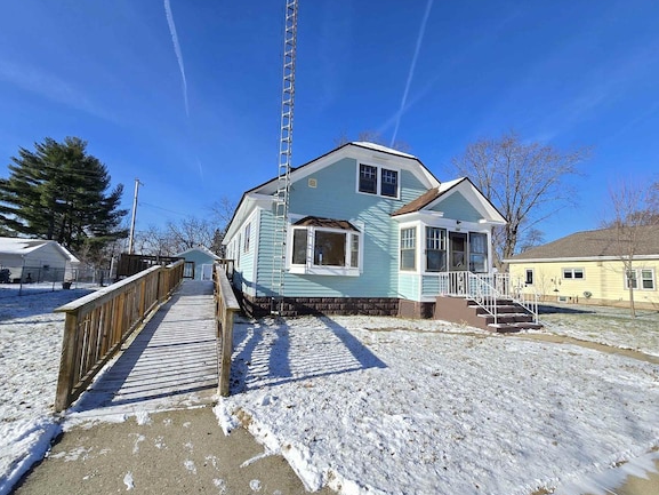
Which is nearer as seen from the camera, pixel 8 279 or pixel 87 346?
pixel 87 346

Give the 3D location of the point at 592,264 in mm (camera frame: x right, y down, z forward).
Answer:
(15521, 1016, 18209)

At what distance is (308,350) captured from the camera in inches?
222

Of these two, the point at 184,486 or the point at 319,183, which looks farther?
the point at 319,183

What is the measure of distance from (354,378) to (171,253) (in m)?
44.0

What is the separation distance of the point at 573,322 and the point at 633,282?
35.3 feet

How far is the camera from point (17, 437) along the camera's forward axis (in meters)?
2.64

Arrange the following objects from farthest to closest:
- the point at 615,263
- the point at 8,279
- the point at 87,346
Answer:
the point at 8,279, the point at 615,263, the point at 87,346

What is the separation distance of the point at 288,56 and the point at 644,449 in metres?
10.6

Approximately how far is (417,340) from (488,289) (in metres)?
3.70

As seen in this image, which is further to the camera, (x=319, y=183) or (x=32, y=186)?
(x=32, y=186)

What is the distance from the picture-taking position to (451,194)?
10.3 m

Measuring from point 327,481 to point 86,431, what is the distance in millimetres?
2188

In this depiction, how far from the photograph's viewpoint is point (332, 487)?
2163mm

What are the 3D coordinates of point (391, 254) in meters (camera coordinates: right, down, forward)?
(2.05, 0.23, 10.40)

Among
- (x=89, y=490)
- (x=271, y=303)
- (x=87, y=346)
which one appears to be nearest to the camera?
(x=89, y=490)

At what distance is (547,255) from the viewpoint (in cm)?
2076

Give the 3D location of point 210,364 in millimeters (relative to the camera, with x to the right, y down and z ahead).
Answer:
(-1698, 1676, 4643)

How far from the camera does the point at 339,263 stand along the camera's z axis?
32.1 ft

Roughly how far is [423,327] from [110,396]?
6802 mm

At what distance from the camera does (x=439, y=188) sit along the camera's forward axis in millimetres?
10805

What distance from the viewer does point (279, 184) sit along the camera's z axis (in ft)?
30.2

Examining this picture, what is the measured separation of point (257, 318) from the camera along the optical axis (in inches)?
349
